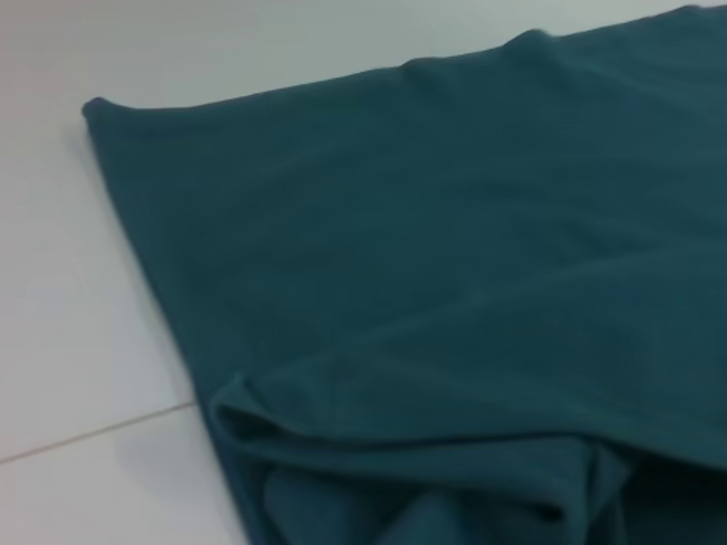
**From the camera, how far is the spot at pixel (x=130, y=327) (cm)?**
34.6cm

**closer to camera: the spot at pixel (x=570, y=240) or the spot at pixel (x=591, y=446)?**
The spot at pixel (x=591, y=446)

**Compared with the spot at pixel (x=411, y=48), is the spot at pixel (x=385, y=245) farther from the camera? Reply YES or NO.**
NO

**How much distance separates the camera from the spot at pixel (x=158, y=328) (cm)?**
34.6cm

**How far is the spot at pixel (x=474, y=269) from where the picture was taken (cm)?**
37.1cm

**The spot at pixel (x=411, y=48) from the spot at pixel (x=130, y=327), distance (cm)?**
28.2cm

